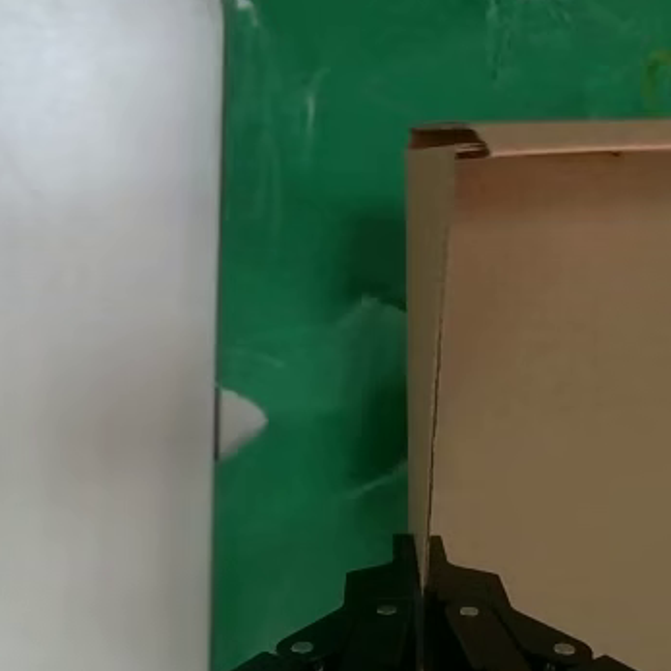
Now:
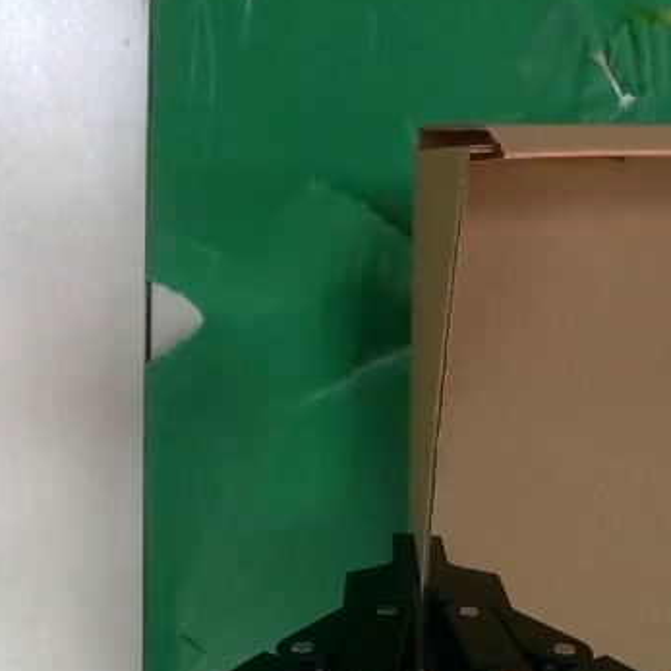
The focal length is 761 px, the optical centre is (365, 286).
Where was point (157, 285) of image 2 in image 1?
[225, 391]
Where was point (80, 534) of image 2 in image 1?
[153, 621]
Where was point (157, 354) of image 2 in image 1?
[225, 454]
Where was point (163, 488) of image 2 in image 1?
[228, 576]
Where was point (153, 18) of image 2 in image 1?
[225, 153]
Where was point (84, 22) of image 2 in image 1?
[164, 159]
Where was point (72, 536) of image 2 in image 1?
[146, 623]
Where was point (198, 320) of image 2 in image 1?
[262, 421]
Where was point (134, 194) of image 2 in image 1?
[206, 310]
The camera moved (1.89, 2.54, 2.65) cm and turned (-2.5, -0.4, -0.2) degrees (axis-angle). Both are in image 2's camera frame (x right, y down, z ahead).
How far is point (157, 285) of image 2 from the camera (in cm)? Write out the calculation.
Match in image 1: (225, 391)
Lens distortion: small
Corrected for the turn = (225, 391) rotated by (2.5, 0.4, 0.2) degrees = (231, 357)
Shift in x = 231 − 157 = 74 px
Pixels from centre = 231 − 365 = -134 px
Depth = (focal length × move right − pixels from centre × move ahead) / shift = (761 × 1.89 − (-134) × 2.65) / 74 = (1438.29 − (-355.1)) / 74 = 1793.39 / 74 = 24.2 cm
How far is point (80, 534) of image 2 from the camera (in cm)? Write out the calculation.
Match in image 1: (153, 621)
Lens distortion: small
Corrected for the turn = (153, 621) rotated by (2.5, 0.4, 0.2) degrees = (161, 581)
Shift in x = 161 − 80 = 81 px
Pixels from centre = 161 − 365 = -204 px
Depth = (focal length × move right − pixels from centre × move ahead) / shift = (761 × 1.89 − (-204) × 2.65) / 81 = (1438.29 − (-540.6)) / 81 = 1978.89 / 81 = 24.4 cm
